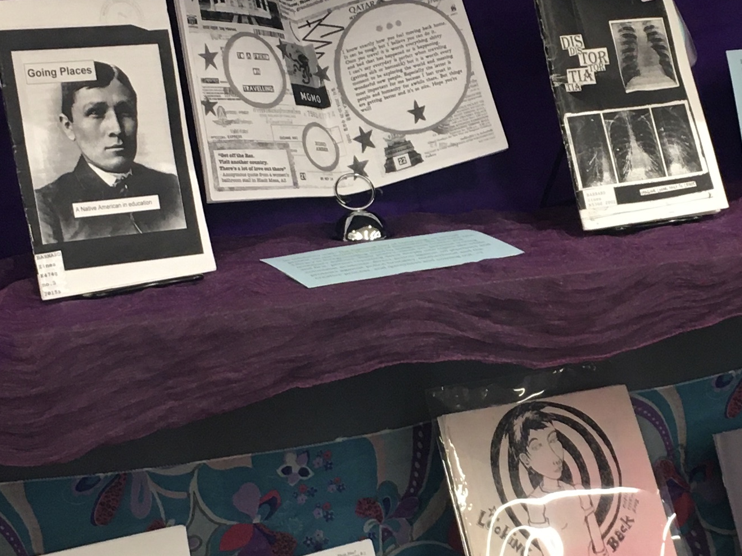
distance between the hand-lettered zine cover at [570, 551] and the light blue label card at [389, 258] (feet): 1.1
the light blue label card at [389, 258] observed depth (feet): 5.9
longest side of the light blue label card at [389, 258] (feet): 0.6
